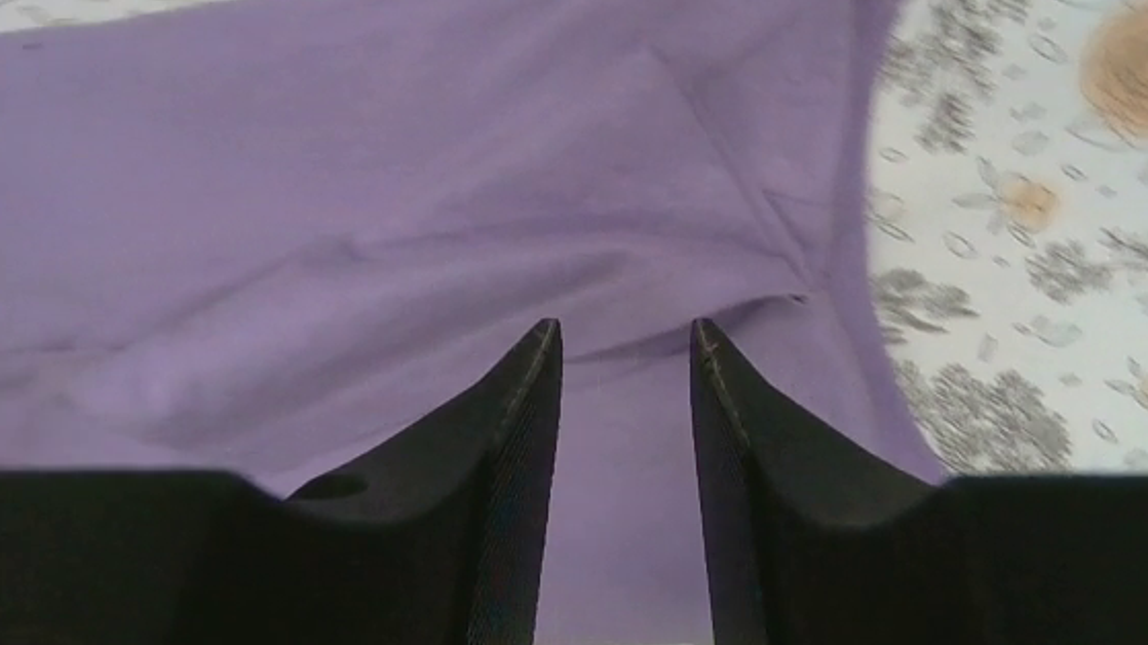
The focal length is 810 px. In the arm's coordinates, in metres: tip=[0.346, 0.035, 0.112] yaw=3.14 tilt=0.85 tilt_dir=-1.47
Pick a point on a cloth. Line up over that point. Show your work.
Cloth: pixel (272, 218)
Spot straight below the gripper: (662, 291)
Offset right in the image ≈ -0.130 m
Offset up in the image ≈ 0.020 m
Image right, in the arm's axes = (cos(yaw), sin(yaw)) = (cos(3.14), sin(3.14)) = (-1.000, 0.002)
Image up, in the arm's axes = (-sin(yaw), cos(yaw)) = (-0.002, -1.000)
Move = offset right · image right + offset up · image up = -0.130 · (-1.000, 0.002) + 0.020 · (-0.002, -1.000) = (0.130, -0.020) m
Goal = tip + move = (0.346, 0.035) + (0.130, -0.020) = (0.476, 0.015) m
Distance to move = √(0.130² + (-0.020)²) = 0.132 m
Already lined up (within 0.02 m)? 0.132 ≥ 0.02, so no
